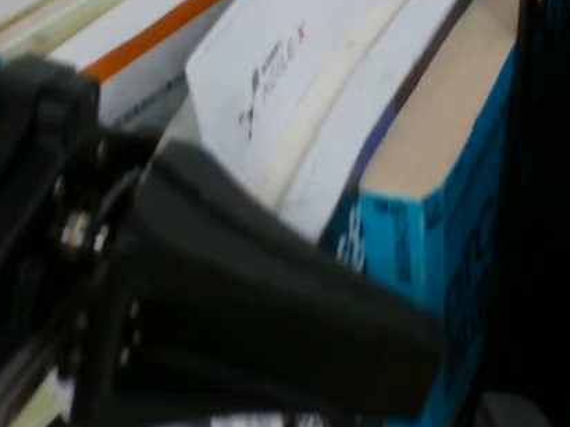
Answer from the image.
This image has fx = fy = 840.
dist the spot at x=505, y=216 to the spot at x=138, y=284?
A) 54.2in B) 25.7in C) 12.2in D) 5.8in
D)
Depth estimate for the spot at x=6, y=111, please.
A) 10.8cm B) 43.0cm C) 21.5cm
C)
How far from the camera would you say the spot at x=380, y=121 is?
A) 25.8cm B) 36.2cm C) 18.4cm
A)
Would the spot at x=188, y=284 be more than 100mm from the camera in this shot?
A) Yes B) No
A)
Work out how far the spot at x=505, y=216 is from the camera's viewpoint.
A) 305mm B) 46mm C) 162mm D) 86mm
A)
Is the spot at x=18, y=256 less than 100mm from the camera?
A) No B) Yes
A)
